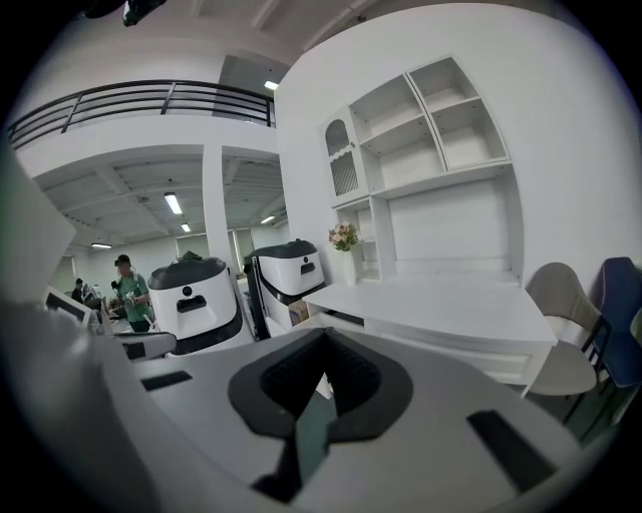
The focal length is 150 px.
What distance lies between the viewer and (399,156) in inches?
32.08

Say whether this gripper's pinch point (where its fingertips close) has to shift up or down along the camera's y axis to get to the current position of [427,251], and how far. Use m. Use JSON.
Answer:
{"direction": "up", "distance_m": 0.081}

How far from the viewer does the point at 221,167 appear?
134.7 cm

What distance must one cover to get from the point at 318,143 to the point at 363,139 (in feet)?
2.27

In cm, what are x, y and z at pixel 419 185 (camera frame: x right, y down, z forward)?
(48.5, -36.4, 66.4)

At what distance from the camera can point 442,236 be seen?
74.9 cm

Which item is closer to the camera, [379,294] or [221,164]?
[379,294]

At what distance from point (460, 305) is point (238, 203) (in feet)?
16.77

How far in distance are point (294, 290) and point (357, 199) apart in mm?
778

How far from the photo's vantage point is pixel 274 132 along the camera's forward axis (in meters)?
1.80

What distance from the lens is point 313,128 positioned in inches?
50.63

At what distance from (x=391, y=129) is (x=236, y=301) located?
1.40 m

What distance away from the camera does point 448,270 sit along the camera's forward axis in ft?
2.43

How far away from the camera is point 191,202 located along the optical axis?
8.988 feet

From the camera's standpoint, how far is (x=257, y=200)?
4.22 meters

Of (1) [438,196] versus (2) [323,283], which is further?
(2) [323,283]

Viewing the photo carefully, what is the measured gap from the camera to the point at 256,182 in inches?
120.00

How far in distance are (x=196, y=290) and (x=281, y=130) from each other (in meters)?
2.21

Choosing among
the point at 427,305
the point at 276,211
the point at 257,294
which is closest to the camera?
the point at 427,305

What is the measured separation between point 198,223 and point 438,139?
595.3 centimetres

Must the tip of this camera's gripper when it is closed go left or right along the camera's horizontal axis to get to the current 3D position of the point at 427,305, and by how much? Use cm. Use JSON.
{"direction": "right", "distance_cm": 38.5}

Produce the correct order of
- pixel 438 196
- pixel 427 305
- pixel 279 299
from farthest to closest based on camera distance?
1. pixel 279 299
2. pixel 438 196
3. pixel 427 305

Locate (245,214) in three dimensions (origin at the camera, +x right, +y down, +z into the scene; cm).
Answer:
(-307.6, -160.7, 533.2)

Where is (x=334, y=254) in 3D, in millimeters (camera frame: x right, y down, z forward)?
(89, -15, 1423)

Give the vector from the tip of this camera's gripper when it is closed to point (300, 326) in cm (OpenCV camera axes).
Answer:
(-12.3, 31.3, 64.2)

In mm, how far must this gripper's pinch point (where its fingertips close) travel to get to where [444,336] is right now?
437

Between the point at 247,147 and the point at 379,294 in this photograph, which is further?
the point at 247,147
